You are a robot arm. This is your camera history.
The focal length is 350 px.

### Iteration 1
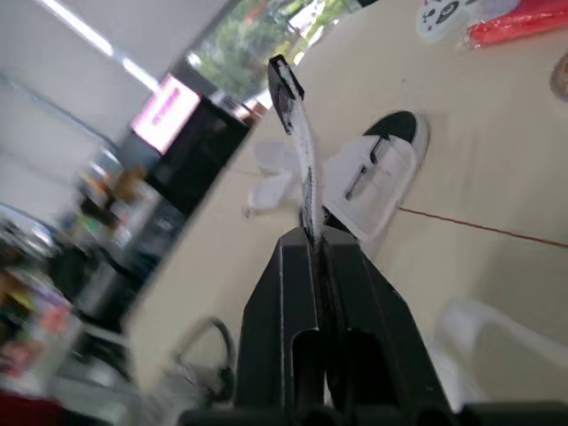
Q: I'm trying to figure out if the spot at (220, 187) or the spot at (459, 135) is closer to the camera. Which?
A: spot at (459, 135)
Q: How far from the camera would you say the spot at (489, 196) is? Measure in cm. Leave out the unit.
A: 26.7

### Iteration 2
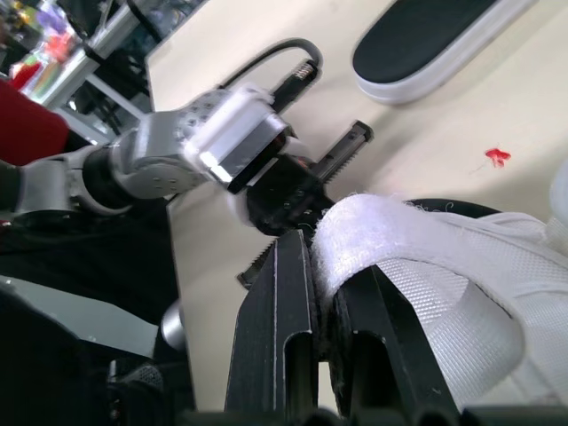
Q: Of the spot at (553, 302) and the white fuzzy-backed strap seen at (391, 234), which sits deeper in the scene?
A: spot at (553, 302)
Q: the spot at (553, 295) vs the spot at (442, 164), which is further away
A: spot at (442, 164)
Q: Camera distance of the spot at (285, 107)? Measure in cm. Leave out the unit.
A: 17.9

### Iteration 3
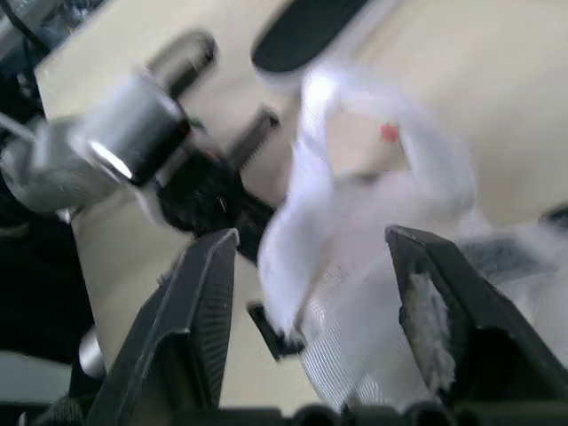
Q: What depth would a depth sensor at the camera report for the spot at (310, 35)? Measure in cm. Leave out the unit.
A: 26.8
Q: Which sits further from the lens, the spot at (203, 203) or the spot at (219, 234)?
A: spot at (203, 203)
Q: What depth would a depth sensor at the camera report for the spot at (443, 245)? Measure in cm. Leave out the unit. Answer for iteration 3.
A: 7.8
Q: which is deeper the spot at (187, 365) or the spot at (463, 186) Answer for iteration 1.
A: spot at (187, 365)
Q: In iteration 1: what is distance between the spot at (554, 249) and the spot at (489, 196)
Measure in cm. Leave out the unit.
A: 6.4
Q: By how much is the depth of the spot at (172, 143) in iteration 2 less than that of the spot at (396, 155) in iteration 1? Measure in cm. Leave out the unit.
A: 9.0
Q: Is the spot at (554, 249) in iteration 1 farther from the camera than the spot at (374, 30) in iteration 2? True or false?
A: false
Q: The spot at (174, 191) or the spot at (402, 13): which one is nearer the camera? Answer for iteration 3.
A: spot at (174, 191)
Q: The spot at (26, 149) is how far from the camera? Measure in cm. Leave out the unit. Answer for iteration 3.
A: 24.9
